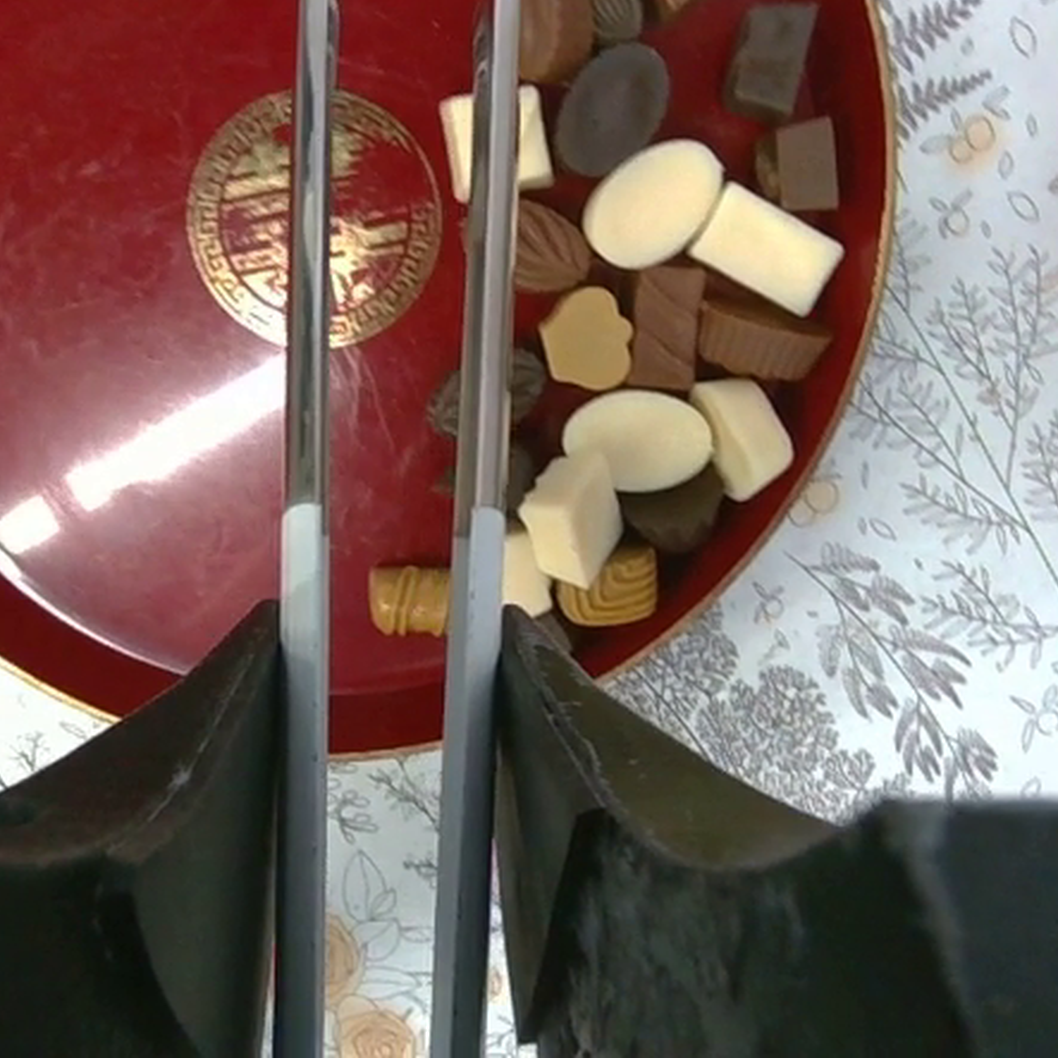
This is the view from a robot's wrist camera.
How far should the jaws open to grab the chocolate at (614, 103)? Answer in inches. Roughly is fine. Answer: 1 in
What's the distance between the chocolate at (614, 103) and the red plate at (17, 68)? Answer in inches. Roughly is fine. Answer: 6 in
